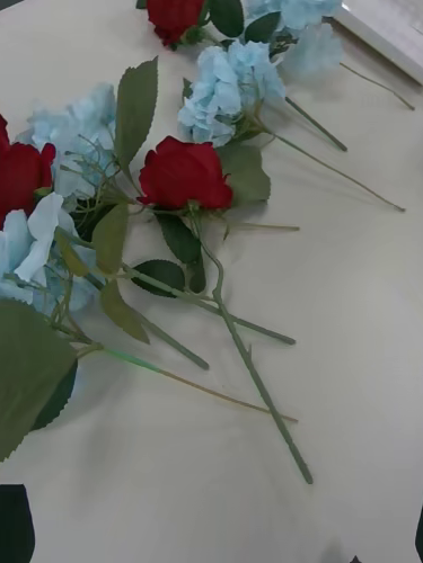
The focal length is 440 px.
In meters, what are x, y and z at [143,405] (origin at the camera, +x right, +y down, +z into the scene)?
(-0.053, 0.099, 0.354)

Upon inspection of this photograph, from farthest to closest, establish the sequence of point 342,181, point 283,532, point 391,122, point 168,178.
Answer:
point 391,122
point 342,181
point 168,178
point 283,532

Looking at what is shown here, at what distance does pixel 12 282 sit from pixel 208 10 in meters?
0.470

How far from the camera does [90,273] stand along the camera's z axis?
1.158 ft

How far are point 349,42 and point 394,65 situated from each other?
88 millimetres

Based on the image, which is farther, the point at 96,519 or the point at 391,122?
the point at 391,122

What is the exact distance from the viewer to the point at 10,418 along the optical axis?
24.2 centimetres

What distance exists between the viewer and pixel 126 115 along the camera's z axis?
1.291 feet

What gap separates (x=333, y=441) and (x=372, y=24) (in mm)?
741

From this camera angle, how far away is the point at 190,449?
1.144 ft

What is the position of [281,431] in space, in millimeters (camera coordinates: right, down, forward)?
(59, 126, 368)

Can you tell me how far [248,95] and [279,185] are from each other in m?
0.105

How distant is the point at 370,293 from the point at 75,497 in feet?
1.129

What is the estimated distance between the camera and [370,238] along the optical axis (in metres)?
0.517

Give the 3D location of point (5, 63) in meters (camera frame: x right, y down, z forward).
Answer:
(-0.223, -0.236, 0.480)

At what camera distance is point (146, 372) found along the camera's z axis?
36.7cm

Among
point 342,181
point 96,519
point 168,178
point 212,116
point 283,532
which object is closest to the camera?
point 96,519

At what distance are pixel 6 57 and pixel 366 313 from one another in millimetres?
477

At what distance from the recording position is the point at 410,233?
21.31 inches

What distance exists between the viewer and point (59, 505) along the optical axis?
0.308 m

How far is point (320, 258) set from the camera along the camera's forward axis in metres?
0.479

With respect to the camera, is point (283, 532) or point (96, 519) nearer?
point (96, 519)

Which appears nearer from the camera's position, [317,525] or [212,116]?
[317,525]
